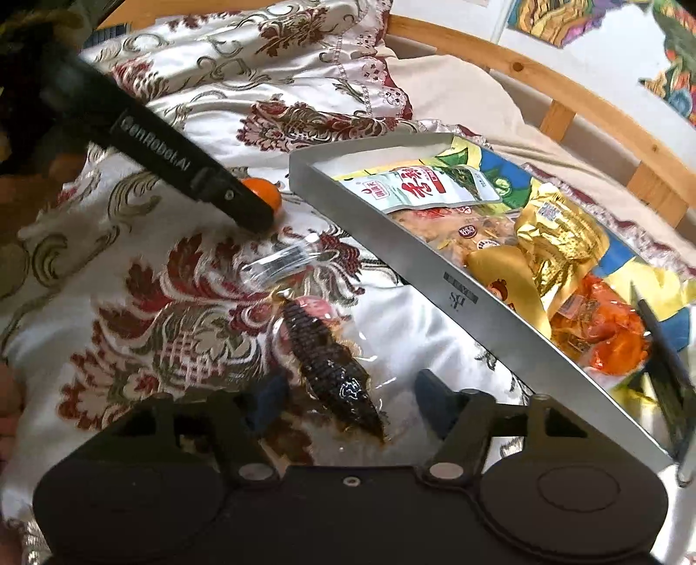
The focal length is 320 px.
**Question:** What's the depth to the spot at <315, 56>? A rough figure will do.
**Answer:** 43 centimetres

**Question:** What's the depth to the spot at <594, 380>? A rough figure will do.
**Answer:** 13 centimetres

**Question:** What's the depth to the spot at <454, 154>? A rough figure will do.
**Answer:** 37 centimetres

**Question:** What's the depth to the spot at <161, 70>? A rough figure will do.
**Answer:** 27 centimetres

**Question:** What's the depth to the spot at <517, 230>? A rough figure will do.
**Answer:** 18 centimetres

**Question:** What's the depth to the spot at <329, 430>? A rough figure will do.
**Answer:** 14 centimetres

